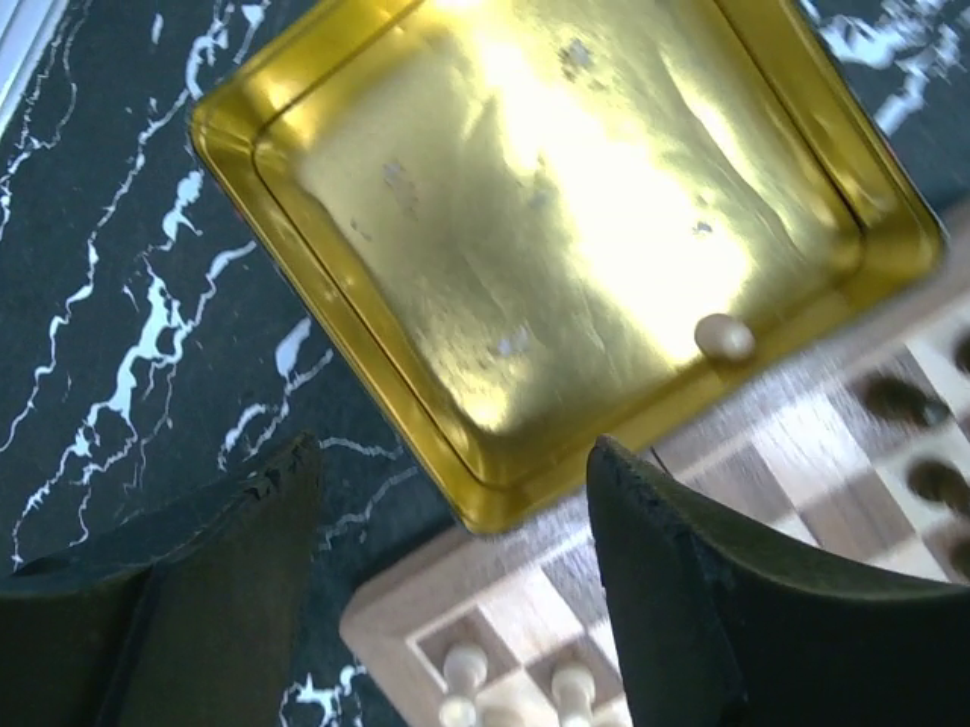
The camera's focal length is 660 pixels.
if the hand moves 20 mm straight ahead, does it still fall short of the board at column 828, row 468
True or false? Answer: True.
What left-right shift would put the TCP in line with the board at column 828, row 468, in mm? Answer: Right by 129 mm.
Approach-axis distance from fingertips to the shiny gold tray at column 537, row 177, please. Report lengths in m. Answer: 0.126 m.
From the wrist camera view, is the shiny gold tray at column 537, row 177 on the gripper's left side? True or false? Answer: False.
